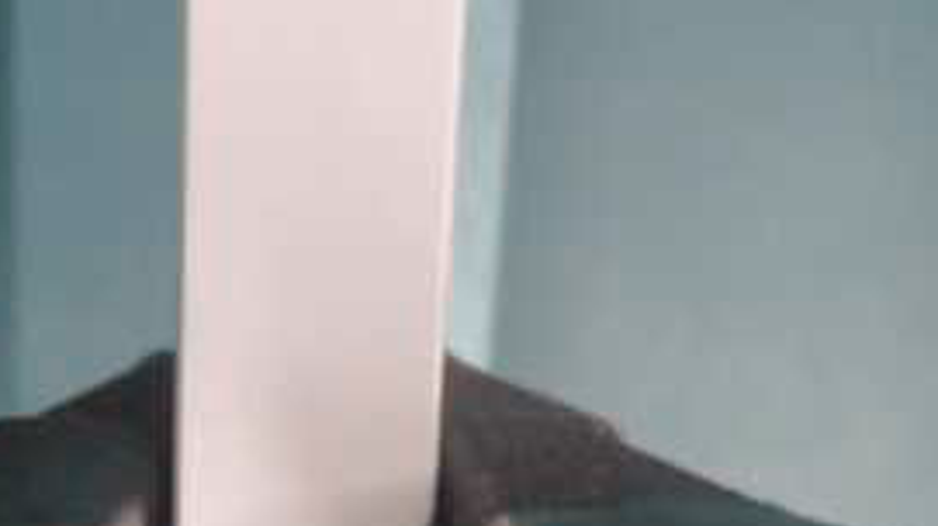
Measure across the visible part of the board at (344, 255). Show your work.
Real size ≈ 1.5 cm
Opposite edges: (186, 252), (452, 258)
Apparent size = sqrt((452 - 186)^2 + (258 - 252)^2) = 266 px
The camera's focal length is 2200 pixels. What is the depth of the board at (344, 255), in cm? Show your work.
Distance from the camera = focal length * real size / apparent size = 2200 * 1.5 / 266 = 12.4 cm
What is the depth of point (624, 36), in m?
0.277
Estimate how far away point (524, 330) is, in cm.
29.0
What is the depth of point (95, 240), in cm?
28.7
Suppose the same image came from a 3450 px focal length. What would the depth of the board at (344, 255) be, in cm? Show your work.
Distance from the camera = focal length * real size / apparent size = 3450 * 1.5 / 266 = 19.5 cm
